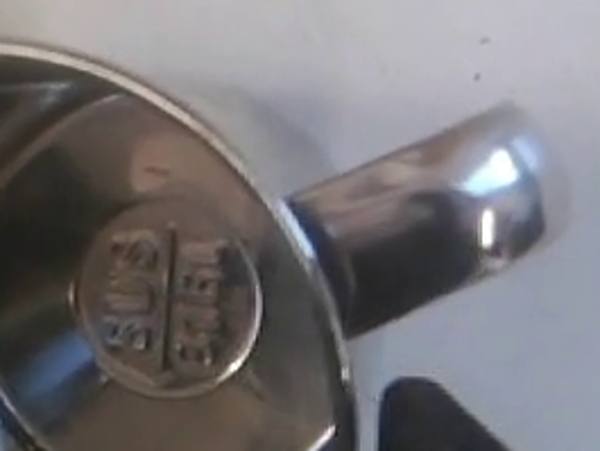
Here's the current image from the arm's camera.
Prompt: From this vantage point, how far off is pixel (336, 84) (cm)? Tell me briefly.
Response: Close to 18.1 cm.

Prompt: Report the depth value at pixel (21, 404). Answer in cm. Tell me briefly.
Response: I'd estimate 17.3 cm.

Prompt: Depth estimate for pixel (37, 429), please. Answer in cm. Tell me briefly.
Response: About 17.4 cm.

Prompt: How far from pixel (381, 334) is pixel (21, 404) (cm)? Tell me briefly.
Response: I get 5.8 cm.

